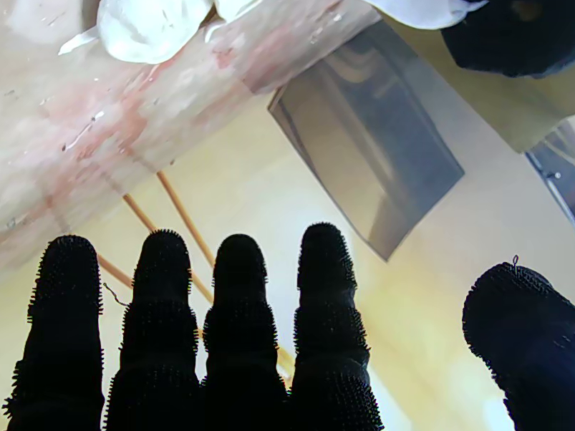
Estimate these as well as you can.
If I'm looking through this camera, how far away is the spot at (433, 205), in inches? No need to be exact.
35in or so.

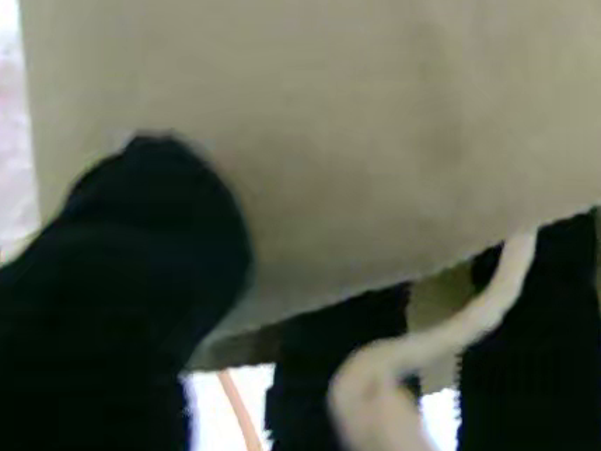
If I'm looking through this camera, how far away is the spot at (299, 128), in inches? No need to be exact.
4in or so.

